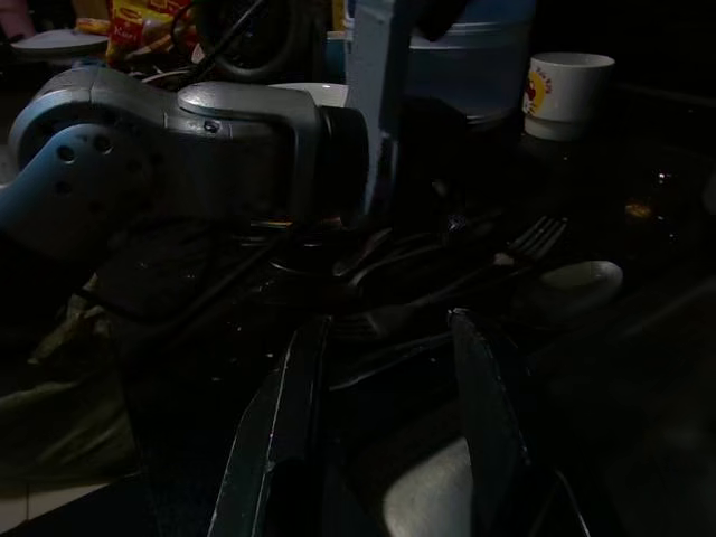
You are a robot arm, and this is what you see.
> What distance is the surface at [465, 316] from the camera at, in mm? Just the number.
101
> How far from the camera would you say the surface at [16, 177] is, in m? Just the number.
0.174
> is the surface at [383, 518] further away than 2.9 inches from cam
Yes.
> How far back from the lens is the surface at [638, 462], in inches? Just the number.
8.4
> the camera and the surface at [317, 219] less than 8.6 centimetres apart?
No.
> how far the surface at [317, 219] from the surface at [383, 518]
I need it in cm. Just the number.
13.2
